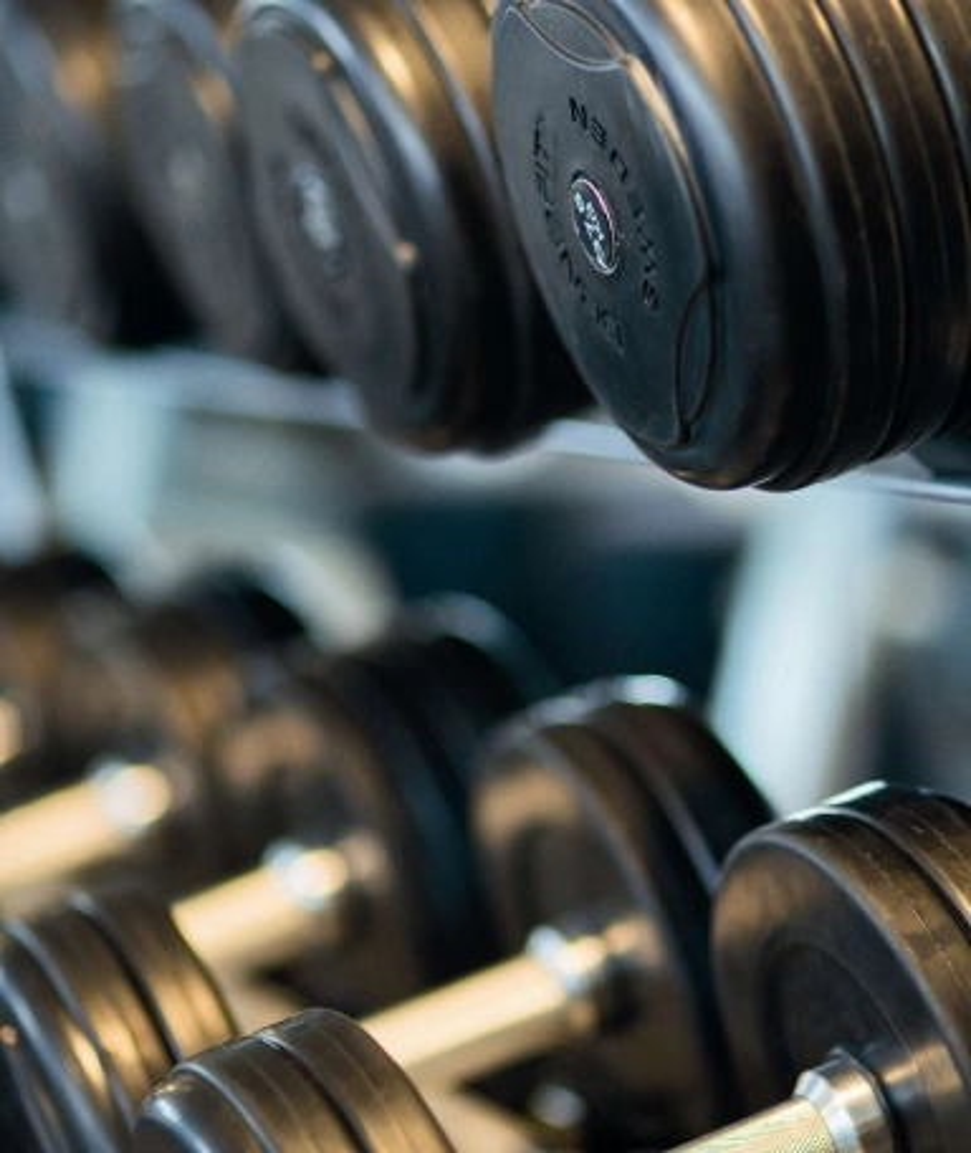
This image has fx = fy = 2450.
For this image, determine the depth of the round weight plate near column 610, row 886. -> 870 millimeters or so.
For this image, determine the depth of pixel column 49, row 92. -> 1045 millimeters or so.
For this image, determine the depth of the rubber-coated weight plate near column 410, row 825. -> 968 millimeters or so.
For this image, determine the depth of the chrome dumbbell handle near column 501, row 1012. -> 877 millimeters or so.
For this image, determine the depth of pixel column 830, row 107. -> 660 millimeters or so.
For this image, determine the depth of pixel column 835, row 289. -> 667 millimeters or so.
